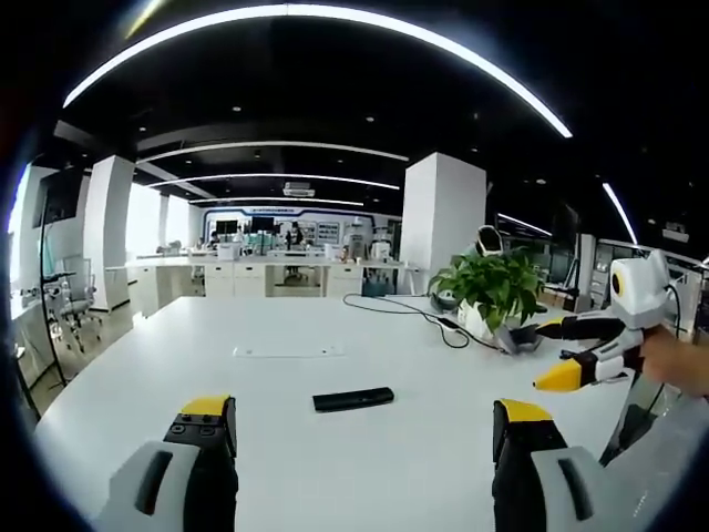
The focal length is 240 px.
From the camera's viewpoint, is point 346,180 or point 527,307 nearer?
point 527,307

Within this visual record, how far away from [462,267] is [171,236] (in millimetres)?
5674

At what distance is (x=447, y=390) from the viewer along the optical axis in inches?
17.32

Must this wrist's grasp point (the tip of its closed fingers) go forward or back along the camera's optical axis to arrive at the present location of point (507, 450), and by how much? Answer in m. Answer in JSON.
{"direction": "back", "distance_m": 0.066}

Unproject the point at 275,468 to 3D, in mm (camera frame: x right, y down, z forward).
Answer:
(-124, 245, 223)

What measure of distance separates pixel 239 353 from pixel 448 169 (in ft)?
11.032

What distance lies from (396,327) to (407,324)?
5.9 centimetres

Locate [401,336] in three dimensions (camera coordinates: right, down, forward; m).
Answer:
(0.108, 0.164, 0.731)

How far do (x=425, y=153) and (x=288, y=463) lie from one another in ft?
12.700

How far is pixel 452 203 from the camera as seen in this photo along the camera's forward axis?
3041mm

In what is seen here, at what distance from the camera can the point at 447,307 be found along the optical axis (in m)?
1.024

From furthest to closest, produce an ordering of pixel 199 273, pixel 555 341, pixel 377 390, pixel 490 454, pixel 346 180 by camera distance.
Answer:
pixel 346 180, pixel 199 273, pixel 555 341, pixel 377 390, pixel 490 454

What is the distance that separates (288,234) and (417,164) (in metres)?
3.186

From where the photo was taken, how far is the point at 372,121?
8.168ft

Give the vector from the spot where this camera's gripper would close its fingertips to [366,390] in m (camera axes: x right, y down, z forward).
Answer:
(-0.001, 0.153, 0.296)

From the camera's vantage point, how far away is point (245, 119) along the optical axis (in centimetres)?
218.6

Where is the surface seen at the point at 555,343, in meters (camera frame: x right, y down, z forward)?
(0.712, 0.220, 0.657)

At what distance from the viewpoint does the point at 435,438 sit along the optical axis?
0.306 metres

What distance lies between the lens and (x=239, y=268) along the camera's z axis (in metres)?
2.407

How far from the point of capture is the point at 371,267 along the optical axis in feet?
9.577

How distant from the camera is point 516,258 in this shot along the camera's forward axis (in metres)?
0.657

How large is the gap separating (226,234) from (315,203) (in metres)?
2.164

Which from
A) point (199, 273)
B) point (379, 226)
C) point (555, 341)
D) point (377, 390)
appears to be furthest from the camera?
point (379, 226)

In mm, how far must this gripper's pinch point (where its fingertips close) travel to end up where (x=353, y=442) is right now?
254

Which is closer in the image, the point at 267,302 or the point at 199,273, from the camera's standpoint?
the point at 267,302

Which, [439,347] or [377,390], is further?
[439,347]

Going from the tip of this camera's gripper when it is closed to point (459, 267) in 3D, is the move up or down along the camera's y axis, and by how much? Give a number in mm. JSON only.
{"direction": "up", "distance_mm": 115}
